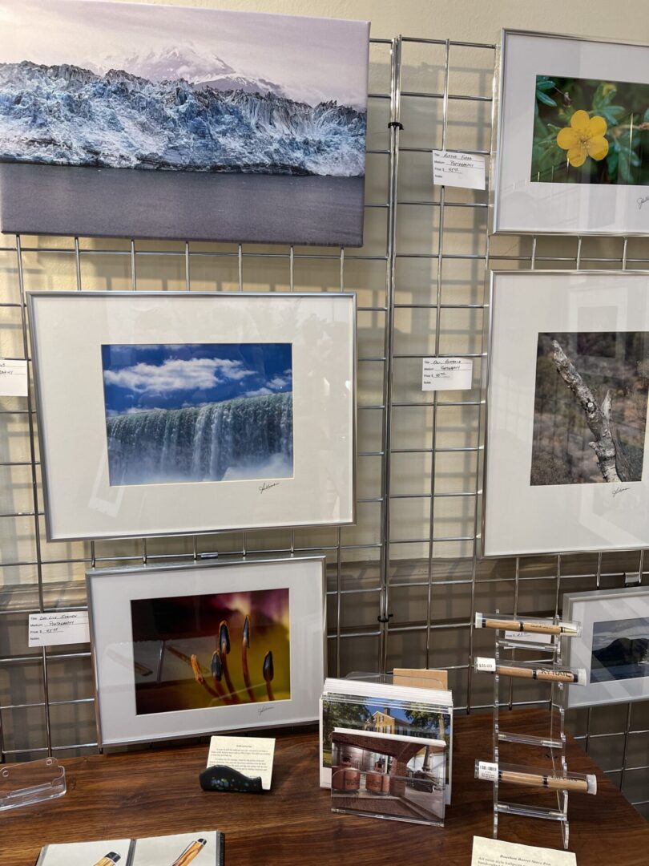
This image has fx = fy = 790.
What's the z-distance of the pen display stand at (558, 702) from the camera, in inches? Digits only.
41.0
Compare the depth of the surface at (587, 10) and the wooden pen at (536, 778). Which is farther?
surface at (587, 10)
what is distance of the acrylic pen stand at (533, 740) to the camera
Measure in inches. Digits only.
40.5
